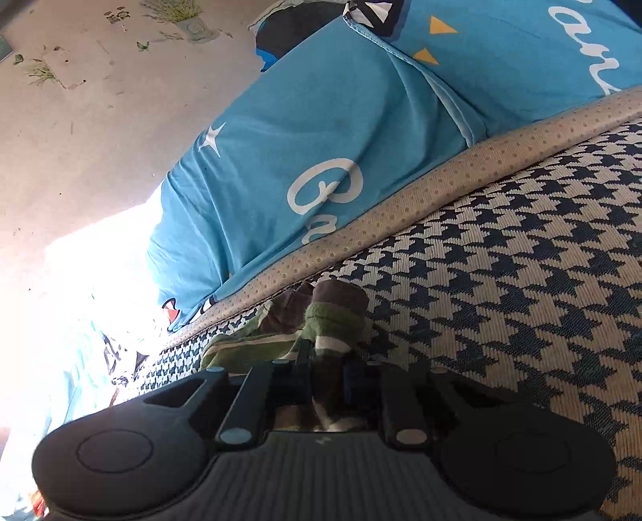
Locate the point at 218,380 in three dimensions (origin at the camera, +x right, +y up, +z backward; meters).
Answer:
(-0.031, -0.030, -0.081)

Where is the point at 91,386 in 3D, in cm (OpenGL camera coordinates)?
(-47.2, -22.1, -44.5)

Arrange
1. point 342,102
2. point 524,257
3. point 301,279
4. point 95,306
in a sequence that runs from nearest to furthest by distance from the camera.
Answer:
point 524,257
point 342,102
point 301,279
point 95,306

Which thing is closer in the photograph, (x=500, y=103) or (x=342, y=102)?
(x=500, y=103)

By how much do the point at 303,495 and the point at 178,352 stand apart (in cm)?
38.4

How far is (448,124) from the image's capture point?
19.0 cm

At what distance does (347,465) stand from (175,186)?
35.3 cm

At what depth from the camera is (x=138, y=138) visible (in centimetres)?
74.6

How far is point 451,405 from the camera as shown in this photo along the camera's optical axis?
0.065 m

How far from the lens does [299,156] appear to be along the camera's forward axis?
248mm

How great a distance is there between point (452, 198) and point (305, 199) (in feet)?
0.431

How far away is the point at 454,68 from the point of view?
6.49 inches

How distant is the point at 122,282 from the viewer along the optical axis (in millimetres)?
453

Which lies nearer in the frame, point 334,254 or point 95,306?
point 334,254

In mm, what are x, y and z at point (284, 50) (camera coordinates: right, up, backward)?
(-131, 781, -803)

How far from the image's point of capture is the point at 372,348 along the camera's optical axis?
160 mm

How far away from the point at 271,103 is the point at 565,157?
0.241 m

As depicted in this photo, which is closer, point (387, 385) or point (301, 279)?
point (387, 385)

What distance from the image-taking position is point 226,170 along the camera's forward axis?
0.914 feet

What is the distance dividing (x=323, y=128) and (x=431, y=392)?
8.66 inches

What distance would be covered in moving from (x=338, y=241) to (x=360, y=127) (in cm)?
9.7

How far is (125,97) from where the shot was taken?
2.312 feet

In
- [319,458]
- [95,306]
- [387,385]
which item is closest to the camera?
[319,458]
